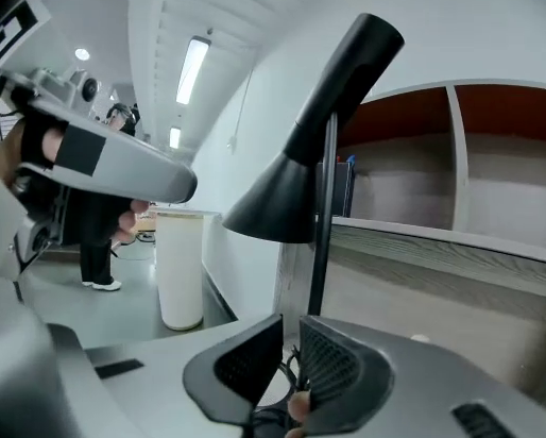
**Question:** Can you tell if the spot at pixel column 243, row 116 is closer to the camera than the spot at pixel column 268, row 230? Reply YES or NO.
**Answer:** NO

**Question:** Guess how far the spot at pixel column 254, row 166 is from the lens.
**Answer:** ~90.4 cm

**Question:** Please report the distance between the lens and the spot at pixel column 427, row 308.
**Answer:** ~19.2 cm

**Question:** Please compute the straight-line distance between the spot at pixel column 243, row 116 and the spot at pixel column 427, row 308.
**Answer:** ~150.3 cm

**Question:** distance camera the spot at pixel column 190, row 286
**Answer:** ~87.6 cm

